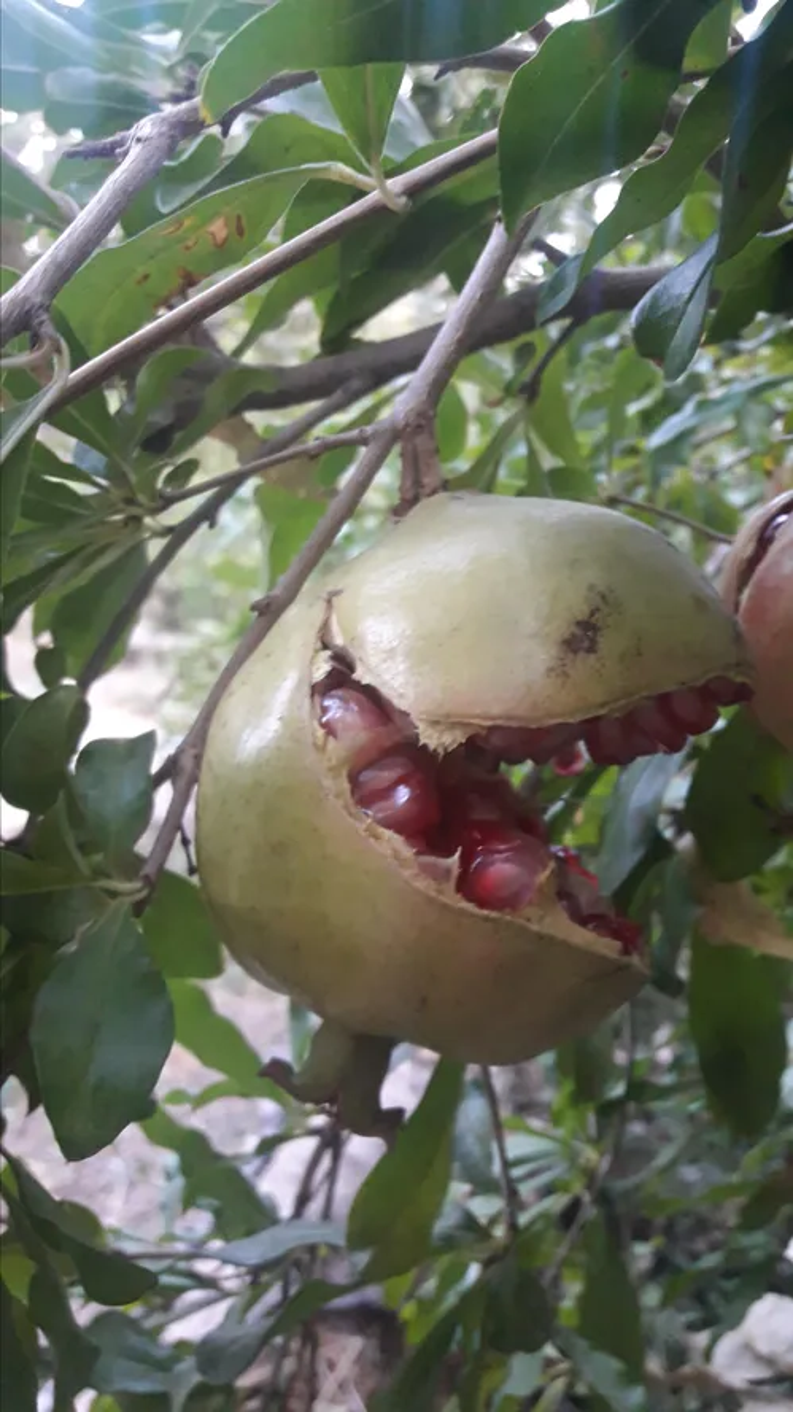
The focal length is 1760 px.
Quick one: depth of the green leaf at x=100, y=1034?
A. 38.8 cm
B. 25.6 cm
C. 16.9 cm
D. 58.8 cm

B. 25.6 cm

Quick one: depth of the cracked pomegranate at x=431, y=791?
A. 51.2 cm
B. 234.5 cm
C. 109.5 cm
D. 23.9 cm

D. 23.9 cm

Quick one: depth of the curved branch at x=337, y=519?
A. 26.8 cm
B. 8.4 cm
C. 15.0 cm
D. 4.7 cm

A. 26.8 cm

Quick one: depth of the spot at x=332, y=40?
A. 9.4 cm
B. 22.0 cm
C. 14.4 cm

B. 22.0 cm

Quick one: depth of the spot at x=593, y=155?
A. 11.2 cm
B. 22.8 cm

B. 22.8 cm

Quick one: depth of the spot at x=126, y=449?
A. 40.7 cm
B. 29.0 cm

B. 29.0 cm

